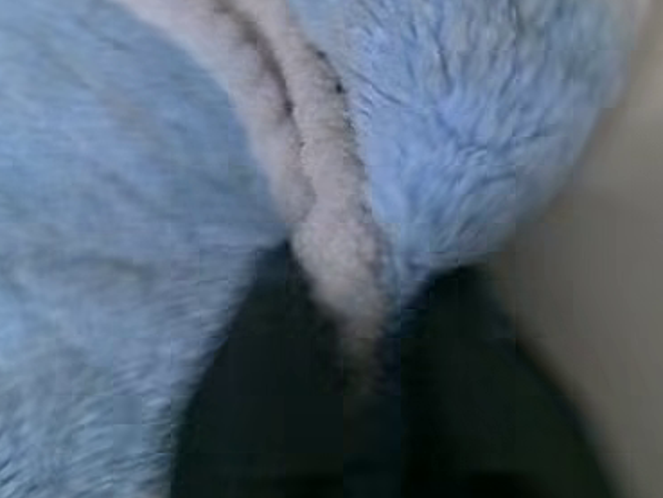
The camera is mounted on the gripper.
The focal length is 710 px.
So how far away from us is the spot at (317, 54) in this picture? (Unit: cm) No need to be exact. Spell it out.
eight centimetres
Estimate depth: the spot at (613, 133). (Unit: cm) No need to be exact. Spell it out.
eight centimetres
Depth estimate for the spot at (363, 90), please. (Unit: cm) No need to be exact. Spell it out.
eight centimetres
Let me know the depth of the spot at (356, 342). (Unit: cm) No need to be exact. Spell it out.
seven centimetres
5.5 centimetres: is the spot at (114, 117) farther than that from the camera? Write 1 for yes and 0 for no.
1
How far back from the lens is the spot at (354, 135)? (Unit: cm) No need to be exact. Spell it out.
eight centimetres
